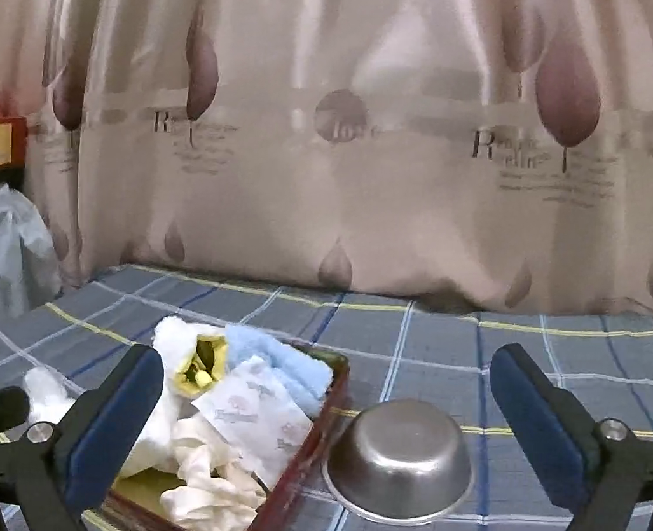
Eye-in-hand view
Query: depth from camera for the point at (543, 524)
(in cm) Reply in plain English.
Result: The z-distance from the camera to the point at (543, 524) is 21.1cm.
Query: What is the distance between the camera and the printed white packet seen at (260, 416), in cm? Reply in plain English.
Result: The distance between the camera and the printed white packet seen at (260, 416) comes out to 27.9cm.
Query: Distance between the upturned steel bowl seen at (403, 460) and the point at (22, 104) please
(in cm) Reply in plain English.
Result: From the upturned steel bowl seen at (403, 460) to the point at (22, 104) it is 110.9cm.
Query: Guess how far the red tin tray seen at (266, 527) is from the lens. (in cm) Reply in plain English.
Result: From the viewpoint of this photo, the red tin tray seen at (266, 527) is 19.5cm away.
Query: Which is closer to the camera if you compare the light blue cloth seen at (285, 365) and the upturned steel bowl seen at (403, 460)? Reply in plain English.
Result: Checking the light blue cloth seen at (285, 365) against the upturned steel bowl seen at (403, 460), the one with less depth is the upturned steel bowl.
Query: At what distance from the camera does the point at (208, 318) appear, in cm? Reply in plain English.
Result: The depth of the point at (208, 318) is 52.4cm.
